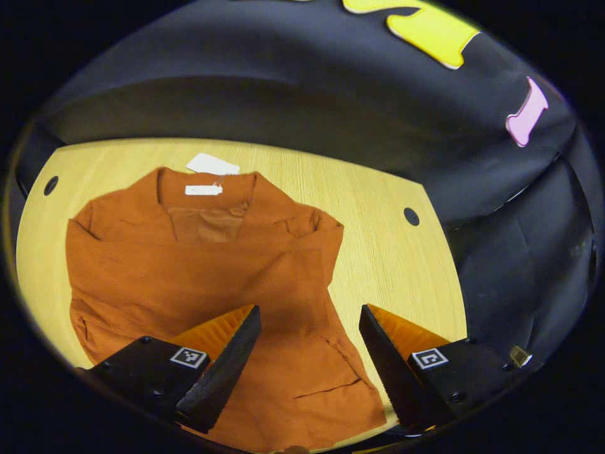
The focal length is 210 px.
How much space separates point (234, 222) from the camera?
0.261 metres

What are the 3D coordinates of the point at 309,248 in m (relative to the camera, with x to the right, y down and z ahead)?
(0.010, 0.034, 0.276)

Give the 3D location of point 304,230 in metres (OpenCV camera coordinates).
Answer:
(0.002, 0.006, 0.288)

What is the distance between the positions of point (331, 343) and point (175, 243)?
0.250 m

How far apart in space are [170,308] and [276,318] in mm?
130

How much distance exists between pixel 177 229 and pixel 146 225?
0.051 m

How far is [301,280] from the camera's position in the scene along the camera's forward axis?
0.818ft

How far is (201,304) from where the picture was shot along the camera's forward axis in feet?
0.641

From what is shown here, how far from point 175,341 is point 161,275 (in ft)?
0.517

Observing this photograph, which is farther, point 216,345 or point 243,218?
point 243,218

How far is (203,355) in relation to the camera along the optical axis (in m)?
0.062

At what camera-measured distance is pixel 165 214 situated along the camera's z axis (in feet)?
0.759

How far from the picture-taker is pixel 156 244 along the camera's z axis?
21.0 cm

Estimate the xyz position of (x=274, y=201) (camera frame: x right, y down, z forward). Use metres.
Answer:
(-0.041, -0.042, 0.287)

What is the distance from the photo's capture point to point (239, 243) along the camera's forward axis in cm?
24.7

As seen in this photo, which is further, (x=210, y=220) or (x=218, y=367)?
(x=210, y=220)

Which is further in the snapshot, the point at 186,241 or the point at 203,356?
the point at 186,241

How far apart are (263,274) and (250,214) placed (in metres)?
0.094

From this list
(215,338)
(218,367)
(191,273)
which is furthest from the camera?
(191,273)

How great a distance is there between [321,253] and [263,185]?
0.140m

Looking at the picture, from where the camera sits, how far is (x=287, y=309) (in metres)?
0.228

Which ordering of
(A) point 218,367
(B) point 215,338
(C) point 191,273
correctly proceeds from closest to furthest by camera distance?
(A) point 218,367 → (B) point 215,338 → (C) point 191,273

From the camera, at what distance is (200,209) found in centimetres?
25.8
